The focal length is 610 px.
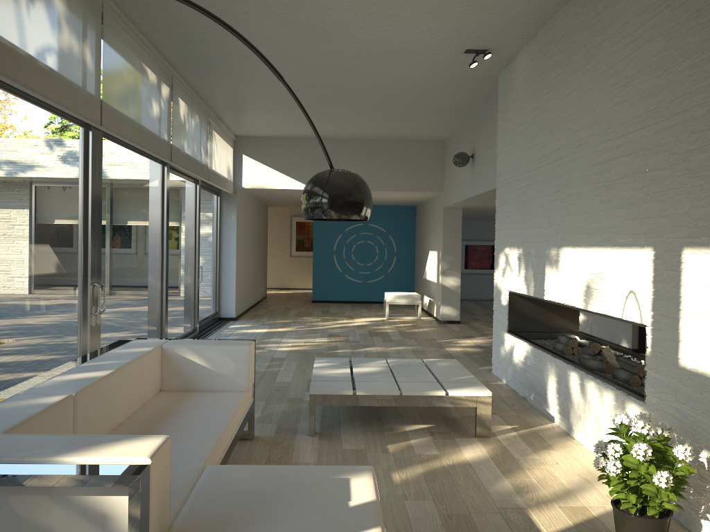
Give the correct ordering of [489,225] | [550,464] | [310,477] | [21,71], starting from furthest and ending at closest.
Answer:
[489,225]
[550,464]
[21,71]
[310,477]

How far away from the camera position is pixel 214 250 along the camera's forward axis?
9.91 meters

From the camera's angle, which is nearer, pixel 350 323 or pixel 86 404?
pixel 86 404

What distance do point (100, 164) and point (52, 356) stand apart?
1.43 meters

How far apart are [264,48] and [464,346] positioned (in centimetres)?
446

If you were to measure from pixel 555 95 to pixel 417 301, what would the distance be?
6496 millimetres

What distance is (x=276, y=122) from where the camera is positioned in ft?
29.2

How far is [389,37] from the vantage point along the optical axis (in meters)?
5.22

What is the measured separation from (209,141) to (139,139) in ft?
9.55

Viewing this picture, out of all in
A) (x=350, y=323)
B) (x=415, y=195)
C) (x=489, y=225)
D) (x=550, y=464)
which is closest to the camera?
(x=550, y=464)

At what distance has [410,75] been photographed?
6.36 metres

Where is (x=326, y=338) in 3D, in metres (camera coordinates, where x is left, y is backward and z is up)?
(0.39, -8.44, -1.10)

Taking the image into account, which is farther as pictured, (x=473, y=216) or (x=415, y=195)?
(x=473, y=216)

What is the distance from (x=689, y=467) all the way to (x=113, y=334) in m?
4.08

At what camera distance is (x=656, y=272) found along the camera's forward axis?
313cm

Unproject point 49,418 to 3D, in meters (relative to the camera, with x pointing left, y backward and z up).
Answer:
(1.13, -2.27, -0.59)

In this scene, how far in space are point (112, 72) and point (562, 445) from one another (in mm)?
4150

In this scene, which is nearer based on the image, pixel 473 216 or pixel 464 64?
pixel 464 64

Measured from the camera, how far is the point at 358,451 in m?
3.80

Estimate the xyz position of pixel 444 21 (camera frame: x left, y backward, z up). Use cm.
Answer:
(-70, -482, 186)

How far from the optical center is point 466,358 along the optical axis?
7.09 meters

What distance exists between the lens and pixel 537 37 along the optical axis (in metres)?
5.05

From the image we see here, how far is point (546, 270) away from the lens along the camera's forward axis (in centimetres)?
473
